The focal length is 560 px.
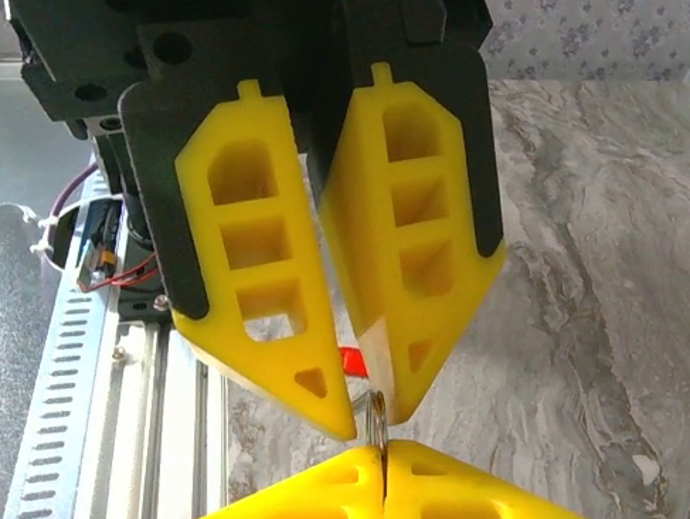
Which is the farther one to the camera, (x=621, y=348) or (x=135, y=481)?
(x=621, y=348)

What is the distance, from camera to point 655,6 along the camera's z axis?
0.743 meters

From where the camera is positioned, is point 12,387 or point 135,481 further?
point 12,387

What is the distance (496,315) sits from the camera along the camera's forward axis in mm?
464

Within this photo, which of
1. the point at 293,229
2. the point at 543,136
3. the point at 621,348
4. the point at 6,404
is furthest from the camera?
the point at 543,136

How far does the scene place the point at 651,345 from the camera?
0.452 m

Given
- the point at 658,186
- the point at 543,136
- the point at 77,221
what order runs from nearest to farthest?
the point at 77,221
the point at 658,186
the point at 543,136

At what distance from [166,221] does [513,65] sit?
2.600 ft

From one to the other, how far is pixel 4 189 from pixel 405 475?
1.834 feet

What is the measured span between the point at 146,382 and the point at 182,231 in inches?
13.70

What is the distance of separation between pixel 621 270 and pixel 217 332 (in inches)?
19.79

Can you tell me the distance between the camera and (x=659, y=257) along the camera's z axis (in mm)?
523

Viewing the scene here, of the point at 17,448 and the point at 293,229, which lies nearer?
the point at 293,229

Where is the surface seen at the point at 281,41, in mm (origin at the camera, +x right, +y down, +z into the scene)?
(-13, -43, 111)

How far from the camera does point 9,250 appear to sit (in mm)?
478

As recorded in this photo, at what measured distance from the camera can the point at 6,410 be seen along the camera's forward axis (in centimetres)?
38.7

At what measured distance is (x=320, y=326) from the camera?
9.7cm

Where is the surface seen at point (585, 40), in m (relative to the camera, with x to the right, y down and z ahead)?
(0.344, -0.313, 0.768)

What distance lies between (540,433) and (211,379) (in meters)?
0.243

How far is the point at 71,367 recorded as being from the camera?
411 millimetres

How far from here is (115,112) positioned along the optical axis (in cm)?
12.3

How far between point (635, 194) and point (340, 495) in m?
0.612

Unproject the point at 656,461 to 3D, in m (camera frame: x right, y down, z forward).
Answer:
(0.225, 0.146, 0.383)
